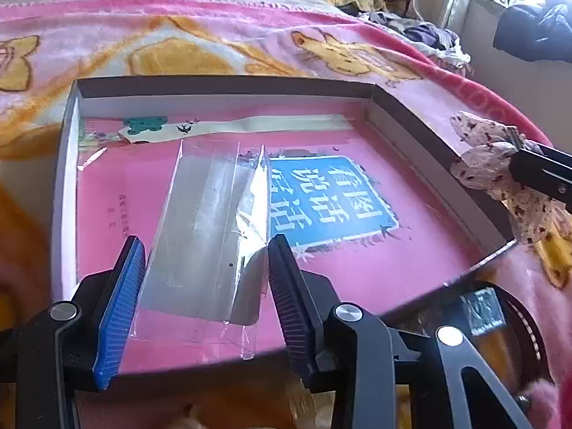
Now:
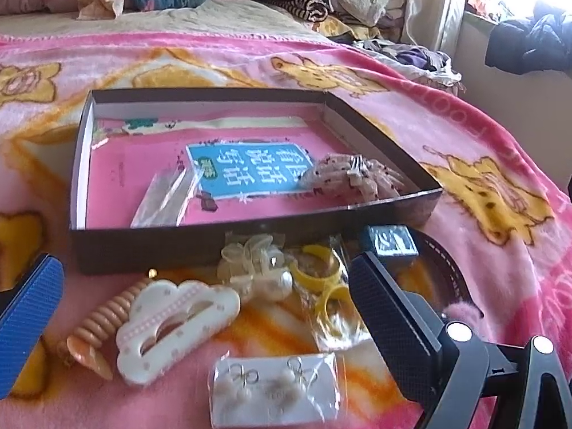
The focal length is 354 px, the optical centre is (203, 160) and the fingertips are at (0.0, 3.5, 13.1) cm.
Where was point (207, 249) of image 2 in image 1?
[265, 363]
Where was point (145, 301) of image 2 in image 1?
out of view
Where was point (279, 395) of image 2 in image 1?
out of view
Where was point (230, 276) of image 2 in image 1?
[313, 410]
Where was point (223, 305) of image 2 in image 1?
out of view
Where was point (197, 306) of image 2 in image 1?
out of view
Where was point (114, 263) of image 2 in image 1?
[129, 388]
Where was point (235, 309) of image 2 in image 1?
out of view
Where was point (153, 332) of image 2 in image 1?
out of view
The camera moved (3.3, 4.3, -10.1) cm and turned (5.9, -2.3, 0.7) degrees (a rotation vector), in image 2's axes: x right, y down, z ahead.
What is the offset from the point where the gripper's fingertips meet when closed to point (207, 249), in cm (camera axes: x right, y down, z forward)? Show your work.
Same point in image 1: (265, 363)
Lens distortion: too large to triangulate
Depth by eye: about 21.8 cm
Right of the camera = (x - centre x) * depth / focal length = (207 - 203) * 21.8 / 354 = 0.2 cm
Down from the camera = (y - centre y) * depth / focal length = (249 - 160) * 21.8 / 354 = 5.5 cm
Offset = (right, down, depth) - fingertips = (0.2, 5.5, 21.8) - (0.0, 3.5, 13.1) = (0.2, 2.0, 8.7) cm
Between the fingers? no
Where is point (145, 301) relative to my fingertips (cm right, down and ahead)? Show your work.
Same point in image 1: out of view, so can't triangulate
Depth by eye: about 17.2 cm
Right of the camera: about -3.0 cm
Down from the camera: about 7.3 cm
Offset = (right, down, depth) - fingertips = (-3.0, 7.3, 17.2) - (0.0, 3.5, 13.1) = (-3.0, 3.8, 4.1) cm
Between the fingers? no
